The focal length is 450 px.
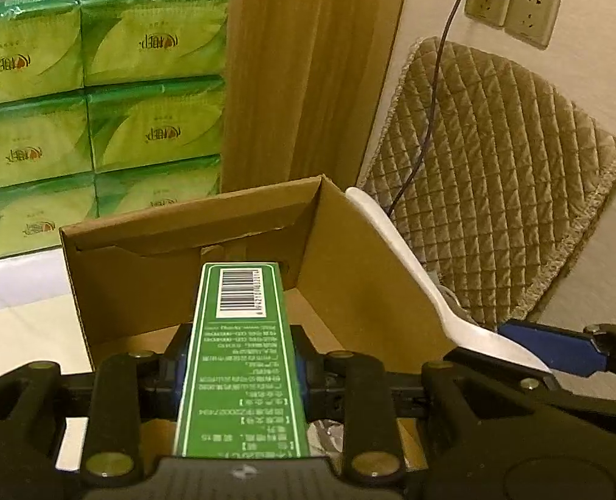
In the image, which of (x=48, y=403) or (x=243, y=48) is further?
(x=243, y=48)

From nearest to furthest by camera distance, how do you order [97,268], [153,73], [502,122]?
1. [97,268]
2. [153,73]
3. [502,122]

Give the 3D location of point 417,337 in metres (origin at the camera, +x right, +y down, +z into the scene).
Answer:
(0.078, 0.062, 0.312)

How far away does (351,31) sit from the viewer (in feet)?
2.41

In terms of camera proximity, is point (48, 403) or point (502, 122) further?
point (502, 122)

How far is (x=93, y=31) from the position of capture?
0.31 metres

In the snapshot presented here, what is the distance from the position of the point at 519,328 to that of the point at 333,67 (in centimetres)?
67.3

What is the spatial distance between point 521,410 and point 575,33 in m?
0.67

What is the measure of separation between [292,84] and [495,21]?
0.36 meters

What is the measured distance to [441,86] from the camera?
69.6cm

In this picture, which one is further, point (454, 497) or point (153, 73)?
point (153, 73)

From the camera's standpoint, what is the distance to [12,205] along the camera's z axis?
36.0 cm

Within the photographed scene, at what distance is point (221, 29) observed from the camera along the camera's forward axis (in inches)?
14.32

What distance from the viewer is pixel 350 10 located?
27.65 inches

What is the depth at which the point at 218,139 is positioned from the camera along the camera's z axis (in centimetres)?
43.2

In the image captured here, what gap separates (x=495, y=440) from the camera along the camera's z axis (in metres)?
0.07

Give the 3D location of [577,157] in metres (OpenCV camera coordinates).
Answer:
(0.371, -0.119, 0.536)

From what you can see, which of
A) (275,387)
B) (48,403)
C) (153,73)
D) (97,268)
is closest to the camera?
(48,403)

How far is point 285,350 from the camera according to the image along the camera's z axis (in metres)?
0.11

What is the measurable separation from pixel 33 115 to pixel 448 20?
0.67m

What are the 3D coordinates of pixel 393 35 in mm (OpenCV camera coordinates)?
(172, -403, 795)

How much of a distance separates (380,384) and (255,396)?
1.14 inches

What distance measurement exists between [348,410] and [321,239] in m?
0.31
